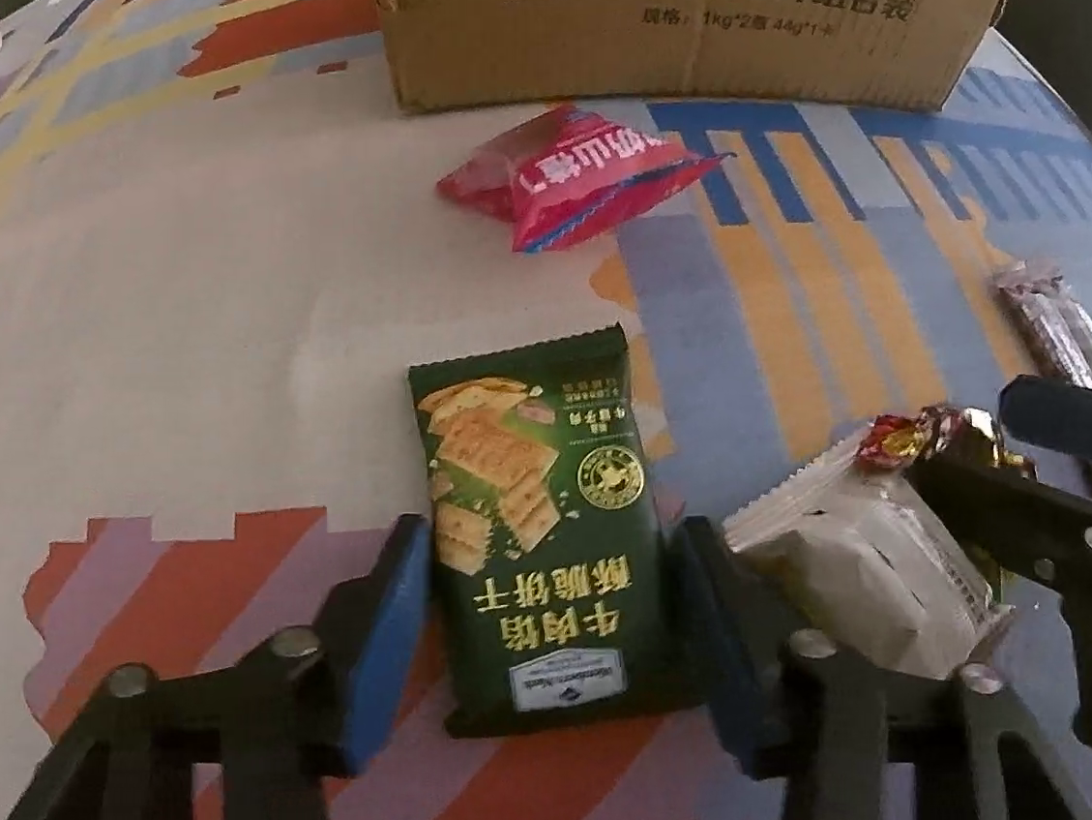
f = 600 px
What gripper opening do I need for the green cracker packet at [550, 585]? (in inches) 1.7 in.
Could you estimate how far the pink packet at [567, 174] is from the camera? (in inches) 5.0 in.
